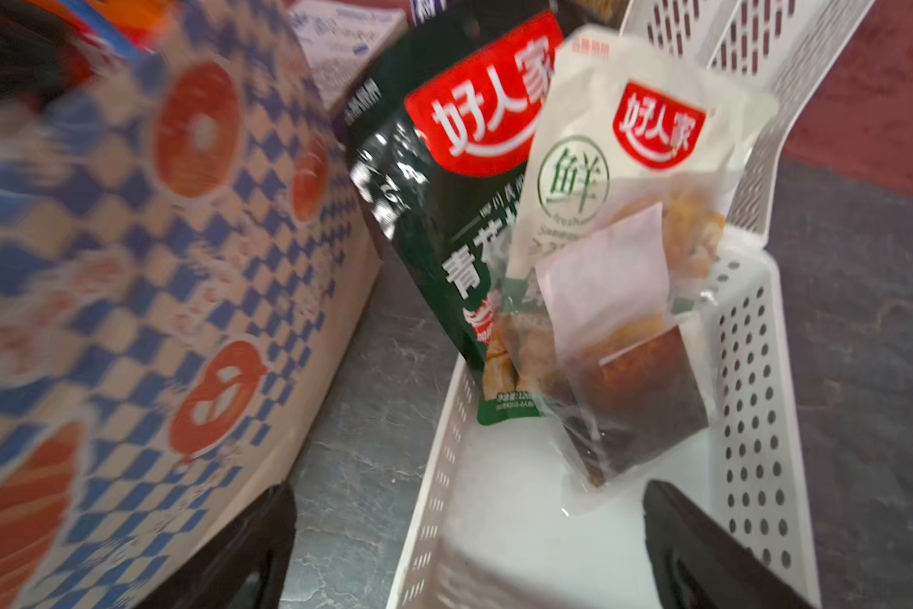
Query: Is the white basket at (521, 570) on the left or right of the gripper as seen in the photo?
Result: right
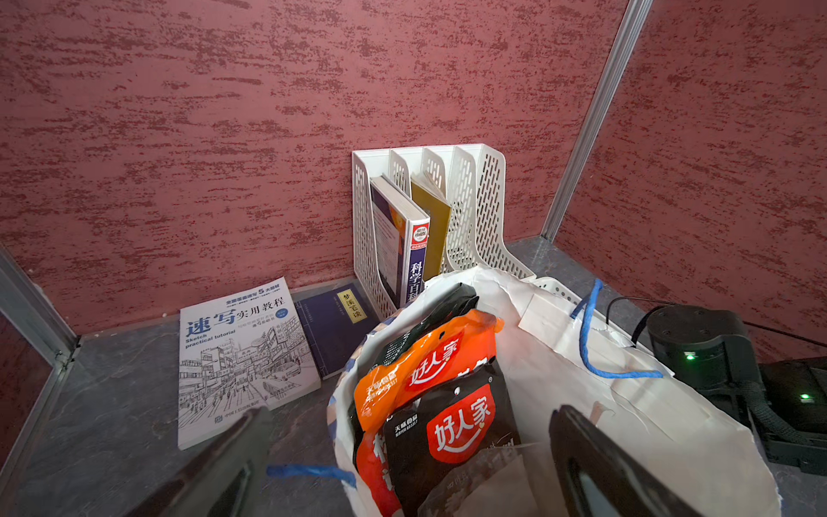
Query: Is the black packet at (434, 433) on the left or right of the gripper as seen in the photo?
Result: right
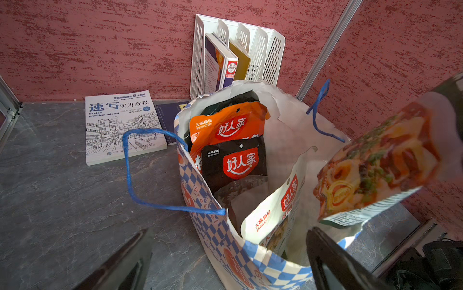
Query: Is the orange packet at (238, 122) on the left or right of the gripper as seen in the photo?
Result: right
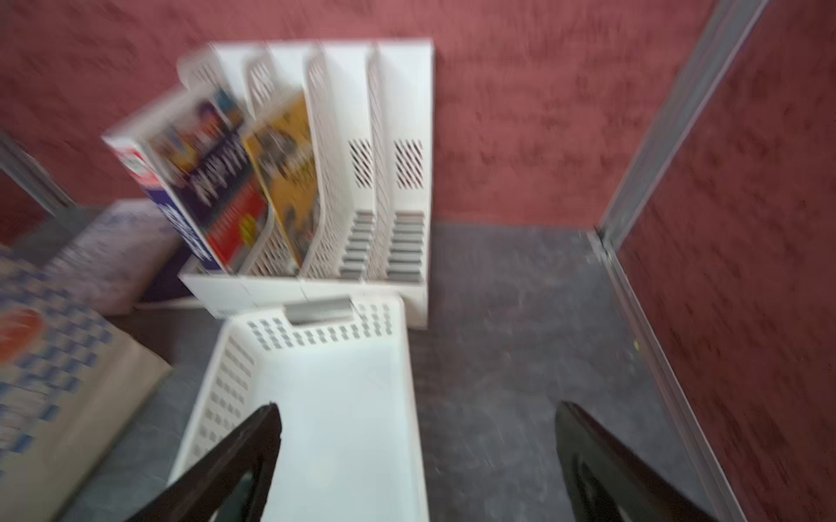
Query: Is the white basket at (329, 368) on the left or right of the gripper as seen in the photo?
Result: left
